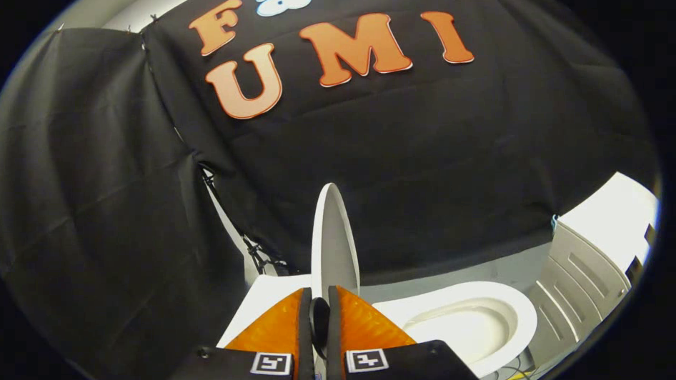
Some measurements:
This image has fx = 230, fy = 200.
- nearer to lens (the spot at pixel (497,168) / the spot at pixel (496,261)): the spot at pixel (497,168)
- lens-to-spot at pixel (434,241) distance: 111.4 cm
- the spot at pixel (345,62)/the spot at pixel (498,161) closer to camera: the spot at pixel (345,62)
